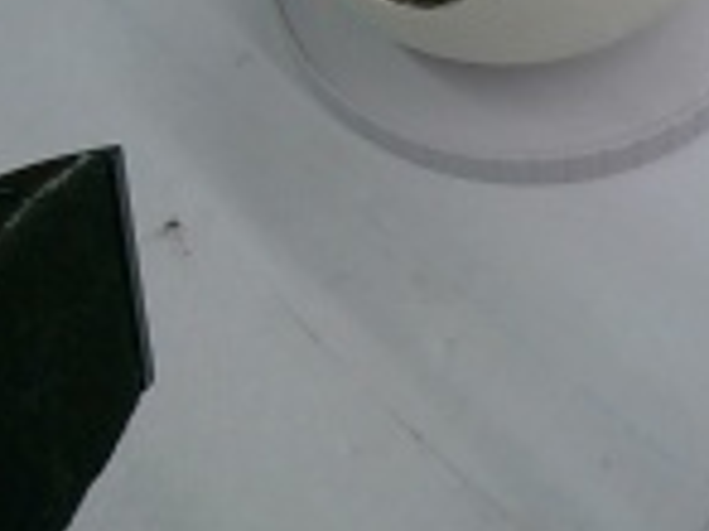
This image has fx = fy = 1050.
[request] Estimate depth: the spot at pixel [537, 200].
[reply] The camera is 29.5 centimeters from the spot at pixel [537, 200].
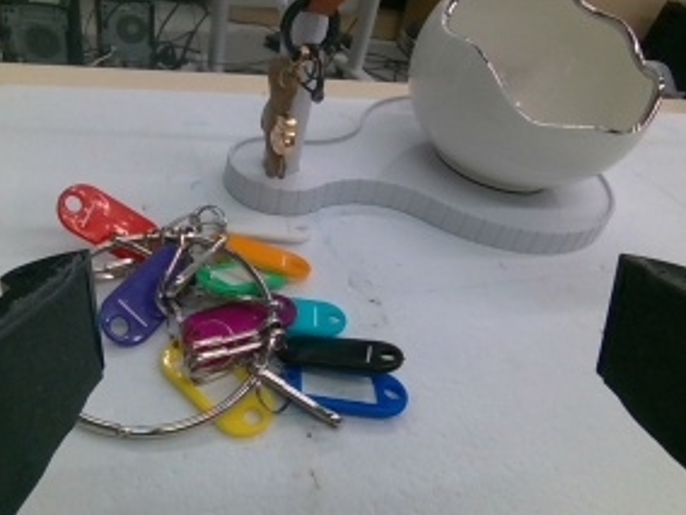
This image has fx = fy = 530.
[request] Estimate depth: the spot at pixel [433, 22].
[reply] The camera is 29.2 centimeters from the spot at pixel [433, 22].
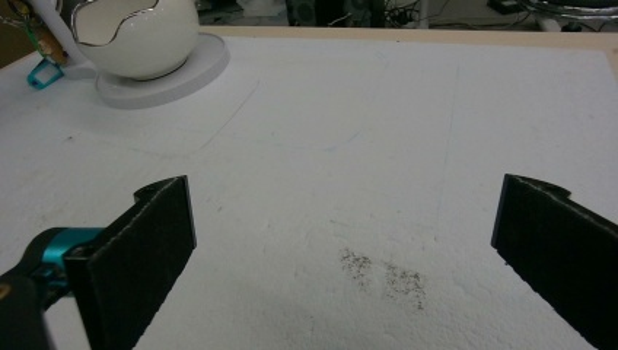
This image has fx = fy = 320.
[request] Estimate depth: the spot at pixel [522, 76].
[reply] The camera is 29.4 centimeters from the spot at pixel [522, 76].
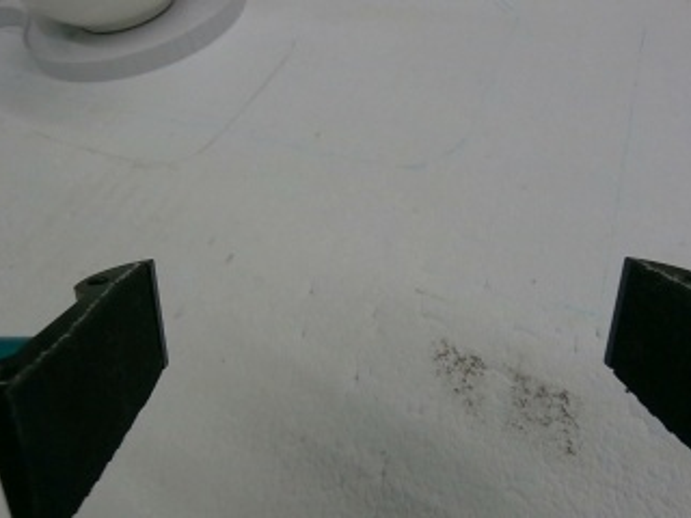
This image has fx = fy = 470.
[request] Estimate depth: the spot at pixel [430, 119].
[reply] The camera is 25.0 centimeters from the spot at pixel [430, 119].
